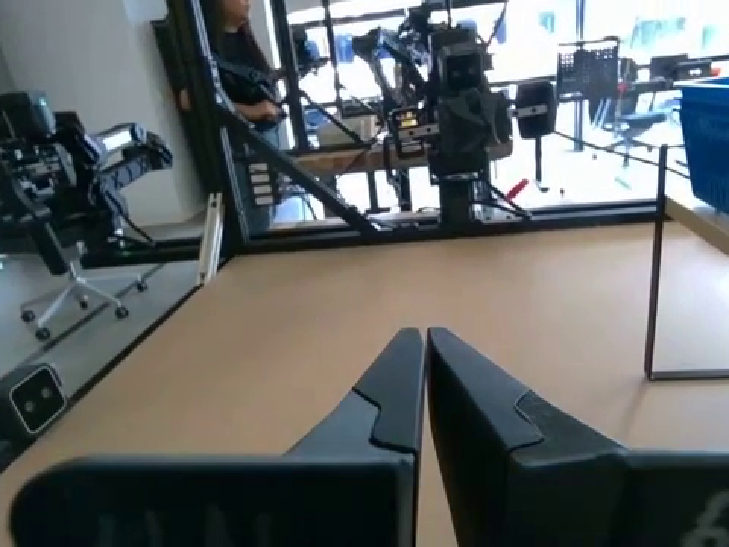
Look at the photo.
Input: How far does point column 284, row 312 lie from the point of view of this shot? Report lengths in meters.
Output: 0.565
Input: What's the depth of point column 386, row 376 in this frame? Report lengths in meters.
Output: 0.080
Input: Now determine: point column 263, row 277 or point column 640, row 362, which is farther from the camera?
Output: point column 263, row 277
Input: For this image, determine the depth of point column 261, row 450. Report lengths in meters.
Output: 0.356
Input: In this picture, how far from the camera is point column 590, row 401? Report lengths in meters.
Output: 0.346
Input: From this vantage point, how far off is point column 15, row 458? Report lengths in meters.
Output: 0.394
